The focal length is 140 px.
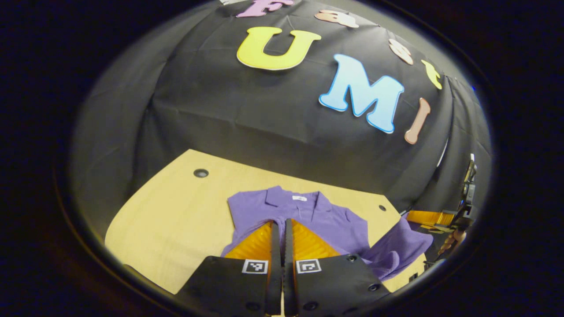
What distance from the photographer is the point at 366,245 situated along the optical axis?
0.305 metres

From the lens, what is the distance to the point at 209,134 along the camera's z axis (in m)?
0.636

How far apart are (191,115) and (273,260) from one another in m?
0.785

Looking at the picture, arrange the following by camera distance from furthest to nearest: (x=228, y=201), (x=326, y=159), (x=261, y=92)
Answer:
1. (x=326, y=159)
2. (x=261, y=92)
3. (x=228, y=201)

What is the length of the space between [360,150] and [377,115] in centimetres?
22.1

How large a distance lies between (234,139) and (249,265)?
0.642 meters

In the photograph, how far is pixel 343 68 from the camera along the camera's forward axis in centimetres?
44.9

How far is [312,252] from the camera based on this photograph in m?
0.080

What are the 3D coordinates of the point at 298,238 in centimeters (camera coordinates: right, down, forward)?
(1.5, 7.5, 10.4)

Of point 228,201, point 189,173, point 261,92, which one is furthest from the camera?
point 261,92

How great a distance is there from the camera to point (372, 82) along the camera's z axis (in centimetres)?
45.6

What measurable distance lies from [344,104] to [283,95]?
0.265 meters

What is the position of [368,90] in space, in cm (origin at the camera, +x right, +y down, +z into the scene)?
(39.5, -36.6, 47.6)

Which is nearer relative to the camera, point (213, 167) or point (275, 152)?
point (213, 167)

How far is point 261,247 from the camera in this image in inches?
3.45

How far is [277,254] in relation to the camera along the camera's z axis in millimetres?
79

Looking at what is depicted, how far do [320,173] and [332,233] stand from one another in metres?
0.377

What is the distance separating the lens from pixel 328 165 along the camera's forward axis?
0.669 metres

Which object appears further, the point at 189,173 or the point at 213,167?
the point at 213,167

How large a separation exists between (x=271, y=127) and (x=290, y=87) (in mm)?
220

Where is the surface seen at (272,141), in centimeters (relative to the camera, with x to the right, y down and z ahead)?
(-4.3, -10.0, 63.2)

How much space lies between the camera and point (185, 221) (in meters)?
0.280

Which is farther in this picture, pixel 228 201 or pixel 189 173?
pixel 189 173
